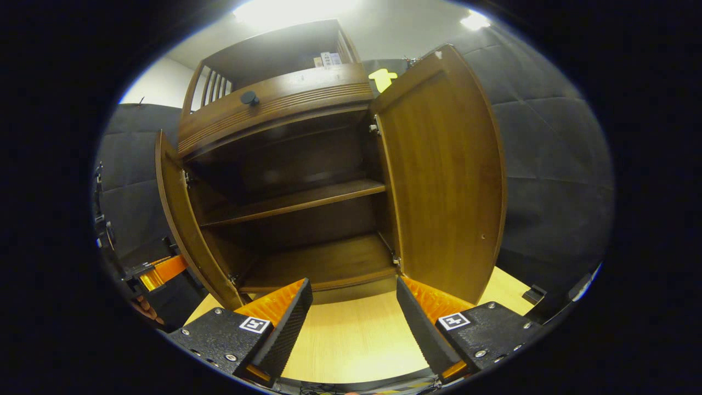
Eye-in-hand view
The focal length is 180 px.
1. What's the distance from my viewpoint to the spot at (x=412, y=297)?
around 10.0 centimetres
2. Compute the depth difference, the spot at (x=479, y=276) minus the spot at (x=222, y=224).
around -22.1 centimetres
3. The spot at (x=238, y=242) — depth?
around 54.0 centimetres
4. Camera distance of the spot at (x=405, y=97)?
around 21.4 centimetres
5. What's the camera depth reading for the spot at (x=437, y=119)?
around 17.4 centimetres
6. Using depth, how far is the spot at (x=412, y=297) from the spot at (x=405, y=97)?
around 28.4 centimetres
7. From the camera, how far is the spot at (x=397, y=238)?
around 42.7 centimetres
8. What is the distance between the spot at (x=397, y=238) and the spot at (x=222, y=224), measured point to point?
around 47.3 centimetres
